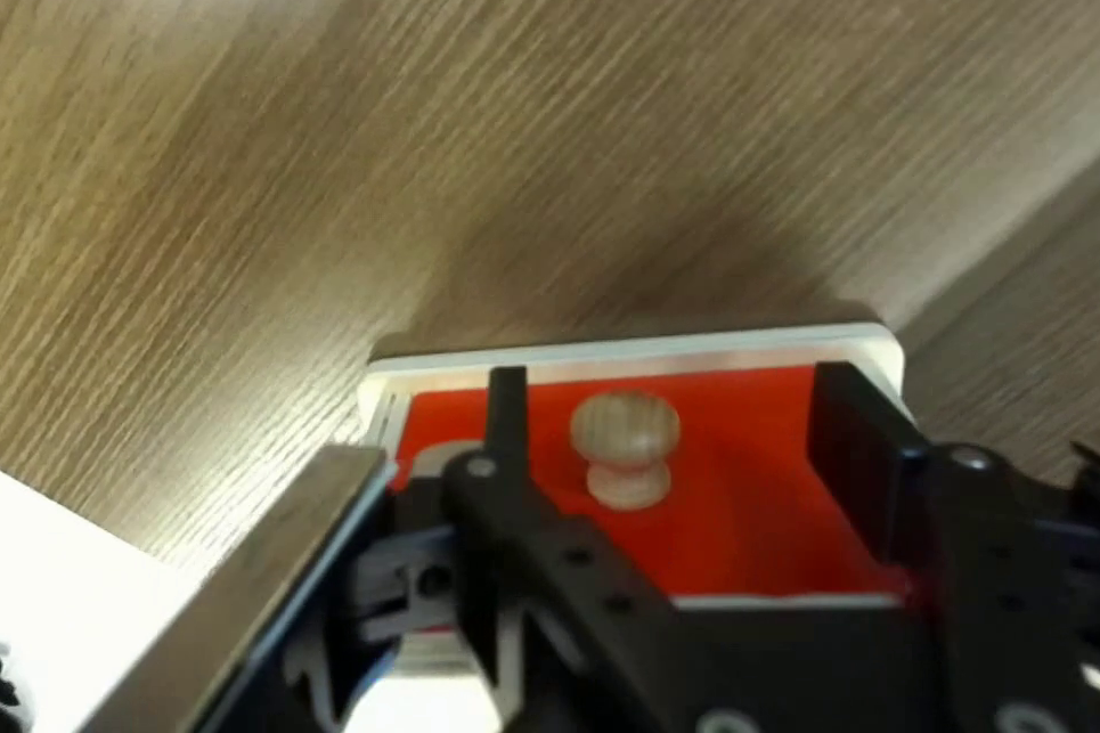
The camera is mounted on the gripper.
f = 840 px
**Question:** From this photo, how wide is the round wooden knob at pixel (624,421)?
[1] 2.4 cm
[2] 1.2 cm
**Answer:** [1] 2.4 cm

